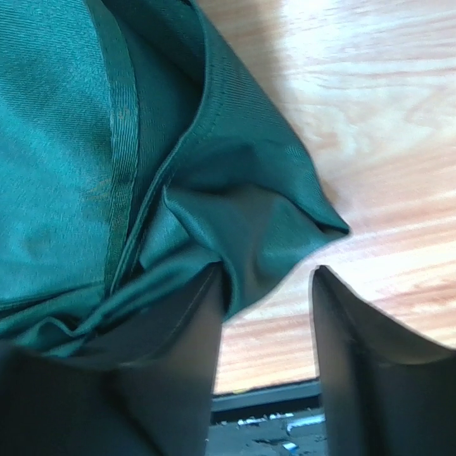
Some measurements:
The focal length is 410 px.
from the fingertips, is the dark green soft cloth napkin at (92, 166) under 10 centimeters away yes
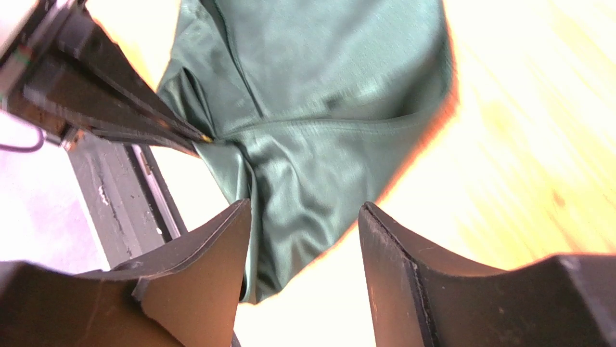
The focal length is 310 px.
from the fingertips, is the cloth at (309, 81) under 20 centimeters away yes
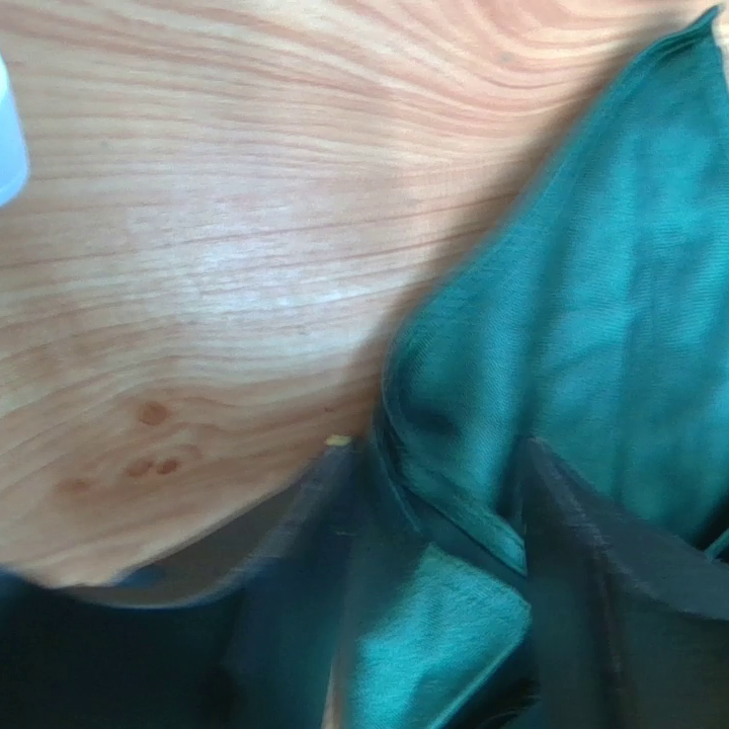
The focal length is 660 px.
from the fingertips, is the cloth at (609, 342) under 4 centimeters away no
